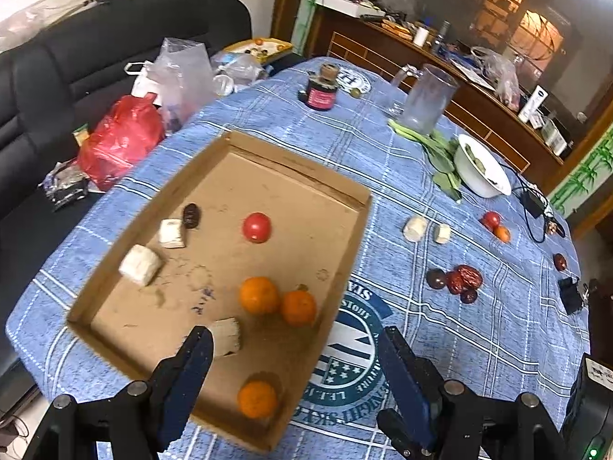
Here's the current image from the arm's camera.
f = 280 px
Query: Where should a robot be, right or left of the white bowl located at (489,184), to pull it away from the side edge of the picture it's nearest?
Result: Left
Query: Imagine wiping the image blank with a sideways stroke beginning at the left border. Does the red bag located at (131,128) vanish ahead of the centre point?
Result: Yes
